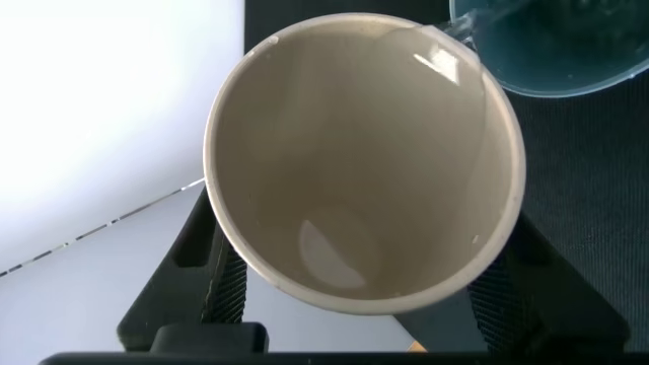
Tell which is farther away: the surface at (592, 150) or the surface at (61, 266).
surface at (61, 266)
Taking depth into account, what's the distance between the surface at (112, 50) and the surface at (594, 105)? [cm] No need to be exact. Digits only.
44
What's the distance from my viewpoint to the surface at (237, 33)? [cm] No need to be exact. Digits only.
43
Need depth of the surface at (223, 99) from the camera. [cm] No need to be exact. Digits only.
8
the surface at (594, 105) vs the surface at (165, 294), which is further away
surface at (594, 105)
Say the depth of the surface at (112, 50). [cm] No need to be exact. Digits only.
36
